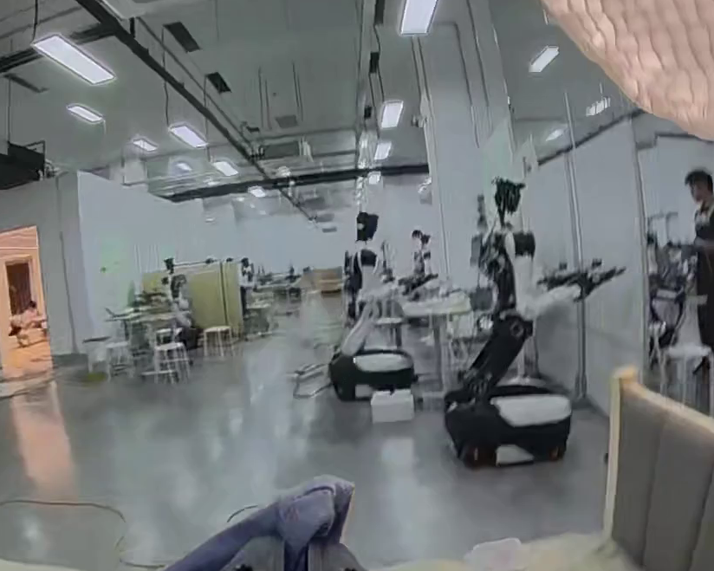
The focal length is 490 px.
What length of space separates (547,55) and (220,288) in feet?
21.141

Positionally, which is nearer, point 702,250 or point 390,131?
point 702,250

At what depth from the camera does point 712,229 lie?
3232 millimetres

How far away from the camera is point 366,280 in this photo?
399.3 cm

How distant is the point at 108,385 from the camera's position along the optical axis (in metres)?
5.209

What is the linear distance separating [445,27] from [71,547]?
21.803ft

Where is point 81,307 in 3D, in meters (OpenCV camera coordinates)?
(-3.886, 0.253, 6.218)

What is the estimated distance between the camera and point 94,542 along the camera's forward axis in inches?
72.43

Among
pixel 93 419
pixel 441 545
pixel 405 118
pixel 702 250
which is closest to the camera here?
pixel 441 545

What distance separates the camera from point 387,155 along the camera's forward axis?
776.3cm

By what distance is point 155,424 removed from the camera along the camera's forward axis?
12.270 ft

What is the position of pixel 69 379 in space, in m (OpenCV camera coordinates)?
(-3.768, 1.191, 5.645)

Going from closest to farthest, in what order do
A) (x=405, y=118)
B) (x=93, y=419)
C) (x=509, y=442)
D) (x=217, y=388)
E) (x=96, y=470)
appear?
1. (x=509, y=442)
2. (x=96, y=470)
3. (x=93, y=419)
4. (x=217, y=388)
5. (x=405, y=118)

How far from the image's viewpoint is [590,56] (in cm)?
107.9

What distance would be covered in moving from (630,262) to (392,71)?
18.263 ft

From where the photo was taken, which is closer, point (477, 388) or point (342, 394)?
point (477, 388)

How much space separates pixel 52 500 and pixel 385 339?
3.142m

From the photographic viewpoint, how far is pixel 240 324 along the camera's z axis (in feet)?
22.950

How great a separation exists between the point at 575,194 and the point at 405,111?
4.601 meters

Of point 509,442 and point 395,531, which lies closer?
point 395,531

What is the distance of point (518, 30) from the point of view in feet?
22.592

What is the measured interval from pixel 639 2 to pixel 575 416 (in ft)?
9.160

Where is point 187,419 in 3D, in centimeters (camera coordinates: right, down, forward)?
(-141.4, 112.2, 384.9)
